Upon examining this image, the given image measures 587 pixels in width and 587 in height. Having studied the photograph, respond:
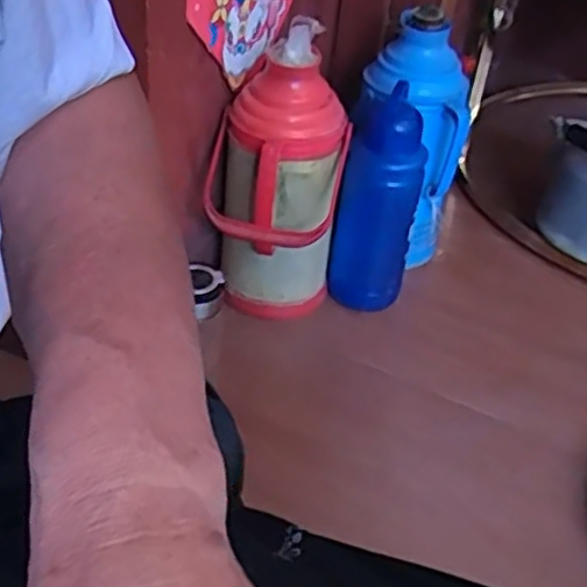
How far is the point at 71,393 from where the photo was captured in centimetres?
23.7

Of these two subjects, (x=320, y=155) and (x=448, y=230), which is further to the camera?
(x=448, y=230)

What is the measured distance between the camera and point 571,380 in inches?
43.19

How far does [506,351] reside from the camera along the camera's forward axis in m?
1.12

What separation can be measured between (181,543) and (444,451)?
0.79 metres

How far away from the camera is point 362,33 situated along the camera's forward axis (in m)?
1.20

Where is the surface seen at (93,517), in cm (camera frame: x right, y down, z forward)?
(-5.3, 6.0, 20.9)

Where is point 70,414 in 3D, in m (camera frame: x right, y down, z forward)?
(-0.067, 0.036, 0.232)

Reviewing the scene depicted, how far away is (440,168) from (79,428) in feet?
3.12

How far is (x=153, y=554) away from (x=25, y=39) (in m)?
0.19

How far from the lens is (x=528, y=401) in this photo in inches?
41.67

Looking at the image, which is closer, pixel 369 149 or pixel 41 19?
pixel 41 19

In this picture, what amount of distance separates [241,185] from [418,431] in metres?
0.38

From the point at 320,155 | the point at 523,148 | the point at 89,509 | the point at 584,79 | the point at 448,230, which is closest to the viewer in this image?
the point at 89,509

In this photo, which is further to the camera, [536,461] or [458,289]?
[458,289]

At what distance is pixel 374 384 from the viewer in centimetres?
105.9

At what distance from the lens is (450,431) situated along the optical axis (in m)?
1.00

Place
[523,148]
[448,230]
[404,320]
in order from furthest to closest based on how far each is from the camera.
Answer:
[523,148] > [448,230] > [404,320]

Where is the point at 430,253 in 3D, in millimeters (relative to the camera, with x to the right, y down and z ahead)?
(213, -64, 1245)

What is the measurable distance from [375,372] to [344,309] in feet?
0.41

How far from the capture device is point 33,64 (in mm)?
288

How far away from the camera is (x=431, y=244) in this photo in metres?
1.22

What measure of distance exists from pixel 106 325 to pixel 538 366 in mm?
952
